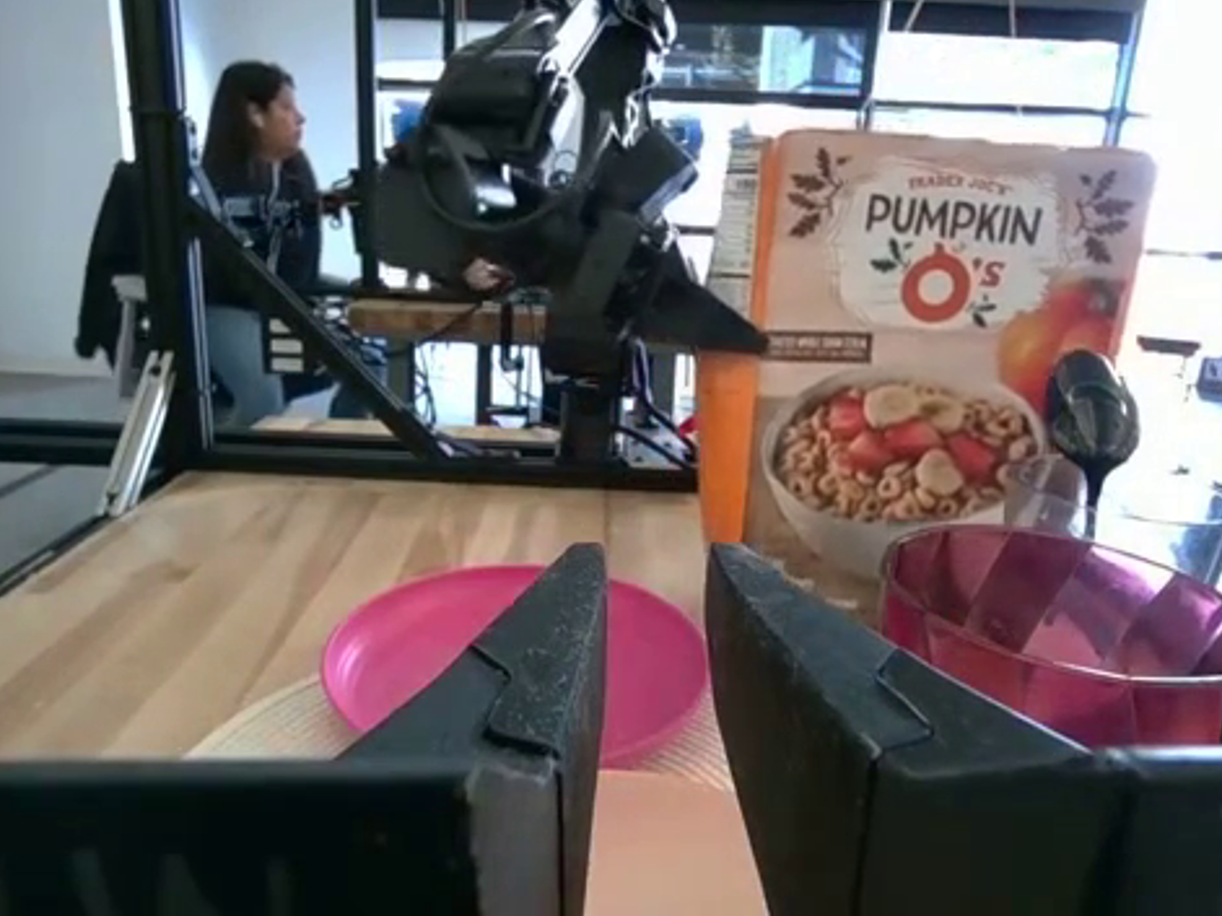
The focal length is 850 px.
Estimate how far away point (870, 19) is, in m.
4.32
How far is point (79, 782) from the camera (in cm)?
3.5
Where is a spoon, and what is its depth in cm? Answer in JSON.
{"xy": [1090, 411], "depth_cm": 38.5}
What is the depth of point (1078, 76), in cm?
427.2
